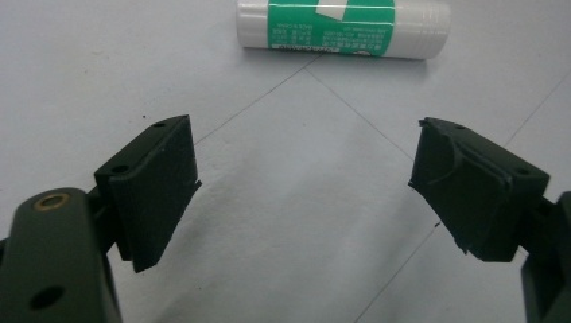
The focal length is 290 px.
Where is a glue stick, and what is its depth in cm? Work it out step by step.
Pixel: (395, 28)
Opposite edges: (237, 29), (449, 29)
Size in pixels = 449 − 237 = 212 px
Actual size ≈ 9.5 cm
Distance = focal length × actual size / size in pixels = 290 × 9.5 / 212 = 13.0 cm
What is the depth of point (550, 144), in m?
0.13
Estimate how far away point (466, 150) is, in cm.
7.6
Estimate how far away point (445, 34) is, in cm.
13.0
